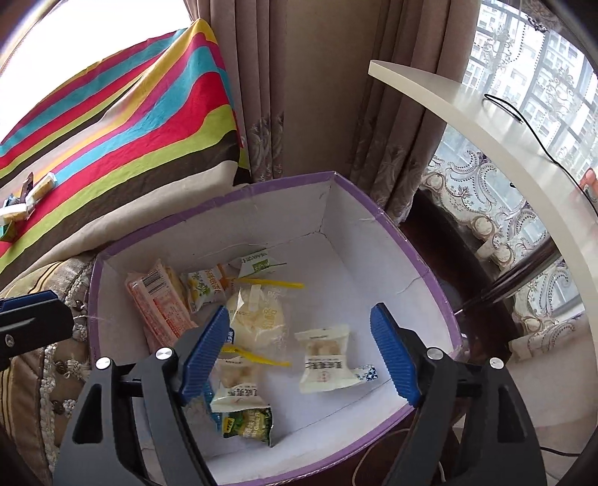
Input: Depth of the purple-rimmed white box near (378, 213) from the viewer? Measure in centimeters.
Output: about 23.3 cm
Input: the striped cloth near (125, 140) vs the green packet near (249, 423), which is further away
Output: the striped cloth
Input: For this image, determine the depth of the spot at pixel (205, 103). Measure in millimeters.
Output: about 229 mm
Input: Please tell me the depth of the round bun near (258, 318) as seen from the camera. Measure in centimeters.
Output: about 23.5 cm
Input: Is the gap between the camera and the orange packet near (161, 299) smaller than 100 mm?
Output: no
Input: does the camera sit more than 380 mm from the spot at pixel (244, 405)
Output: no
